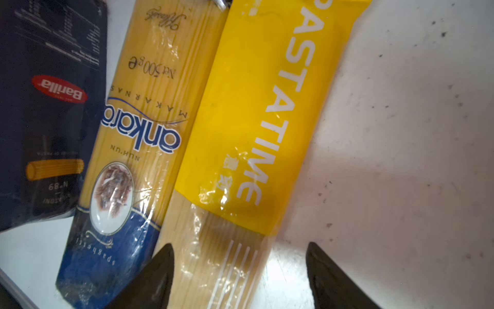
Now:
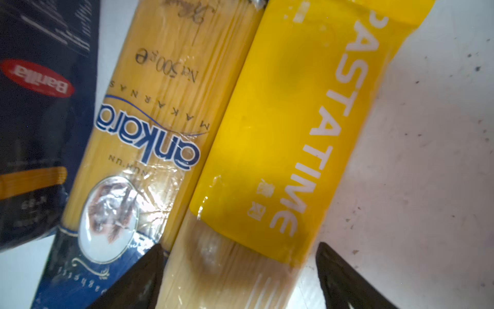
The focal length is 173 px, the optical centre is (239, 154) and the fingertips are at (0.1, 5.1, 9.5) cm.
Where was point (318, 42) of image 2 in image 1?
[269, 29]
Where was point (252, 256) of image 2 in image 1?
[225, 225]
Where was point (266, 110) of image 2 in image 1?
[229, 95]
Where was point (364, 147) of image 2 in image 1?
[332, 123]
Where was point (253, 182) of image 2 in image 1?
[220, 158]
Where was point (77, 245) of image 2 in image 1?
[89, 220]
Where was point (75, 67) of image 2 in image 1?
[88, 79]
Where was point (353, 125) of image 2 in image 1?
[305, 99]
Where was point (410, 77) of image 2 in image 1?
[373, 52]
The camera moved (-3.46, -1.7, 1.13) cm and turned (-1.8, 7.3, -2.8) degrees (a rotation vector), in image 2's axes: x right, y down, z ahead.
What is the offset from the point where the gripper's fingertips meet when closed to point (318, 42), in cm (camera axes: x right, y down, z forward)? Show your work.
Same point in image 1: (269, 29)
Lens distortion: small
Corrected for the turn = (269, 29) rotated by (1.8, -7.3, 2.8) degrees = (253, 24)
Shift in x = 253 - 318 = -65 px
Pixels from centre = 253 - 239 = 14 px
Depth = (focal length · move right - pixels from centre · move ahead) / shift = (173 · (-3.46) - 14 · 1.13) / (-65) = (-598.58 - 15.82) / (-65) = -614.4 / (-65) = 9.5 cm
Right of the camera ≈ 4.3 cm
Down from the camera ≈ -5.7 cm
From the fingertips = (right, down, depth) - fingertips = (4.3, -5.7, 9.5) - (0.1, 5.1, 9.5) = (4.2, -10.8, 0.0) cm
Is that point where the fingertips would close? no
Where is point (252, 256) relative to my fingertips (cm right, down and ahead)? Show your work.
Same point in image 1: (225, 225)
Lens distortion: small
Corrected for the turn = (225, 225) rotated by (1.8, -7.3, 2.8) degrees = (199, 219)
Shift in x = 199 - 252 = -53 px
Pixels from centre = 199 - 239 = -40 px
Depth = (focal length · move right - pixels from centre · move ahead) / shift = (173 · (-3.46) - (-40) · 1.13) / (-53) = (-598.58 - (-45.2)) / (-53) = -553.38 / (-53) = 10.4 cm
Right of the camera ≈ 0.8 cm
Down from the camera ≈ 5.7 cm
From the fingertips = (right, down, depth) - fingertips = (0.8, 5.7, 10.4) - (0.1, 5.1, 9.5) = (0.7, 0.6, 0.9) cm
Is that point where the fingertips would close? maybe
